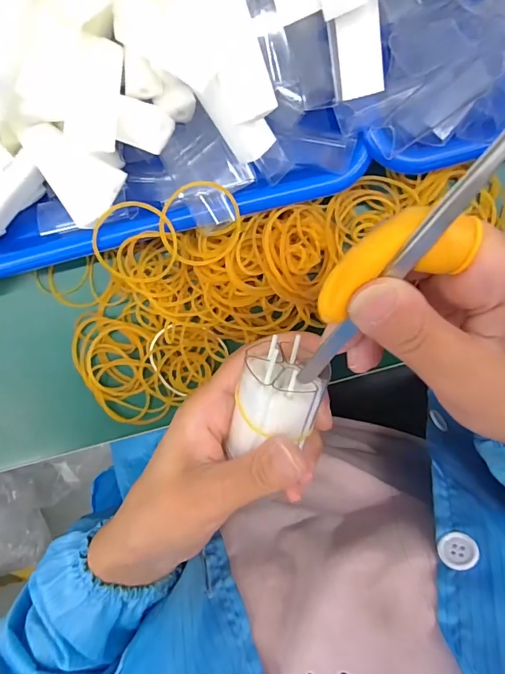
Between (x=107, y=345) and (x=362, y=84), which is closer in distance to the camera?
(x=362, y=84)

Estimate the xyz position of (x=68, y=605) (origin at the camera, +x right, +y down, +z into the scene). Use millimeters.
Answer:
(-103, 151, 236)

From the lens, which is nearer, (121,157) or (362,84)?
(362,84)

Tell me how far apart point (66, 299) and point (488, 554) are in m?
0.28

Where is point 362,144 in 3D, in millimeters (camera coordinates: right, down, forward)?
(58, -102, 222)

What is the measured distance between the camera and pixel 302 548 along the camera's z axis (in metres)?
0.26

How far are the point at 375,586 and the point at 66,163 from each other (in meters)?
0.27

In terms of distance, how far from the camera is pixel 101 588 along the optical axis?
0.23 m

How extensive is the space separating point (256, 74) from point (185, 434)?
0.545 feet

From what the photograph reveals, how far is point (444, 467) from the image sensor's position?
0.28 meters

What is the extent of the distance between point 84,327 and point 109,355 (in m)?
0.02

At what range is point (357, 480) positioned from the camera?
0.33 m

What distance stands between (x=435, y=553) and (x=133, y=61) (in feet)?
0.95

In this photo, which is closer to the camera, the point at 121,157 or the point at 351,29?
the point at 351,29

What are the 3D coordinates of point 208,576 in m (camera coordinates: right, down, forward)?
(-0.025, 0.137, 0.240)

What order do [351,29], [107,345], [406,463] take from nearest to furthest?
[351,29]
[107,345]
[406,463]

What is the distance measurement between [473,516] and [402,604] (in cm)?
6.8

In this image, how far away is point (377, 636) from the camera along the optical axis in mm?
207

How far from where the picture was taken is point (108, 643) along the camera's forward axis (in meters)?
0.25

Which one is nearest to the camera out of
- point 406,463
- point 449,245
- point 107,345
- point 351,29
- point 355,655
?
point 449,245

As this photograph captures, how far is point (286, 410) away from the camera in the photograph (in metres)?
0.19

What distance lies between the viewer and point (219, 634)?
21.1cm

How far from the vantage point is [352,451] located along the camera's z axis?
36.5cm
